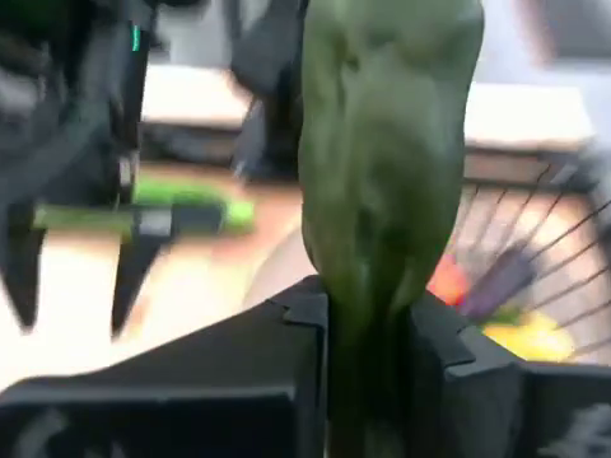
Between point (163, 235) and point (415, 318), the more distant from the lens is point (163, 235).
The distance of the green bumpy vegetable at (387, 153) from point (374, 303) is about 2.9 cm.
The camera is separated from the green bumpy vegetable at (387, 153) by 7.4 cm.
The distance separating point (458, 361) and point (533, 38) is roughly 245.0 cm.
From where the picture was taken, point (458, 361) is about 6.2 cm away.
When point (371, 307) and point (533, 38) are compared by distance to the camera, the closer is point (371, 307).
